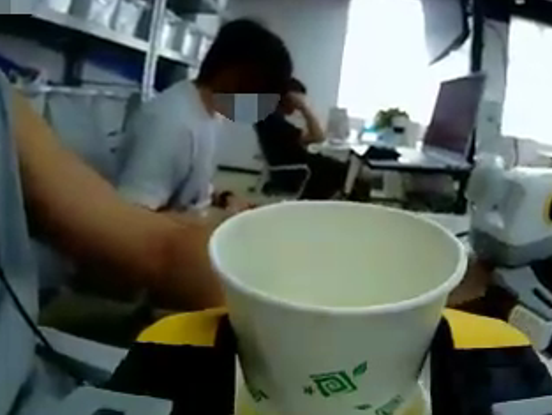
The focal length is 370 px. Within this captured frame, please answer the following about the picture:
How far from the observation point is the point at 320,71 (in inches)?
181.23

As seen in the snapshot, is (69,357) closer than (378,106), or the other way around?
(69,357)

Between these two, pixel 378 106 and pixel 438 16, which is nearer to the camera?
pixel 438 16

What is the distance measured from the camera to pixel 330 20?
4432mm

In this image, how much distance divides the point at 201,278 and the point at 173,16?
2374 millimetres

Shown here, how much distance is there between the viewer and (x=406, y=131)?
2387 mm

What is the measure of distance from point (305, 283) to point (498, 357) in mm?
69

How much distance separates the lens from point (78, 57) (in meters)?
2.099

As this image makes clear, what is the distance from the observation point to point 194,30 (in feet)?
8.502

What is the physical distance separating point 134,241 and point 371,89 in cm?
463.7

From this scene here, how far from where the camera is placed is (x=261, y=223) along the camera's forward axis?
119 millimetres

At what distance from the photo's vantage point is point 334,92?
462.7cm

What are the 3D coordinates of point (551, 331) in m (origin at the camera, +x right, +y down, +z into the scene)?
(0.140, 0.073, 0.151)

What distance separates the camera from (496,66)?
13.459 ft

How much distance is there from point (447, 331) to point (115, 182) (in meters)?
0.941

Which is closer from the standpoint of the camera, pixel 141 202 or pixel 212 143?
pixel 141 202

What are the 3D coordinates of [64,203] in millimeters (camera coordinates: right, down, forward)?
(-232, 5, 363)
